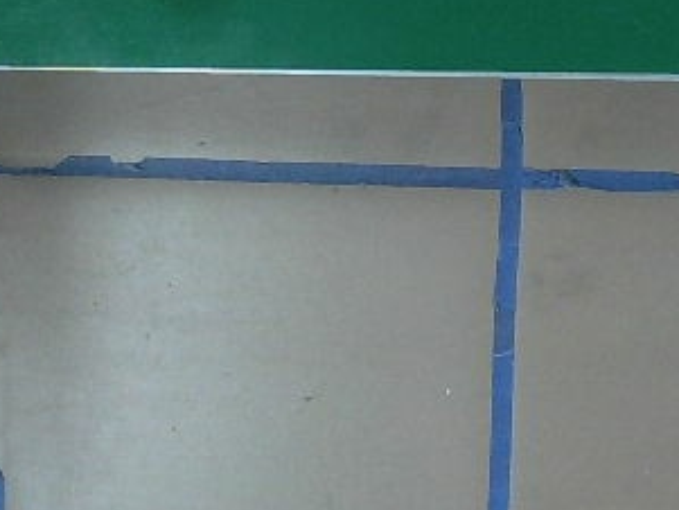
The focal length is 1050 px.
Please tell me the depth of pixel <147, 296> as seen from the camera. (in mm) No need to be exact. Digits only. 519
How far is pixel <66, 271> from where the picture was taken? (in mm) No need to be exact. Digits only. 522
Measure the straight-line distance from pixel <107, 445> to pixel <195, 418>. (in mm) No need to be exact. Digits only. 46
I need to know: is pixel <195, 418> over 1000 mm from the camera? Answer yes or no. no
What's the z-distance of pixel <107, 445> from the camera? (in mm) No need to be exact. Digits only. 534
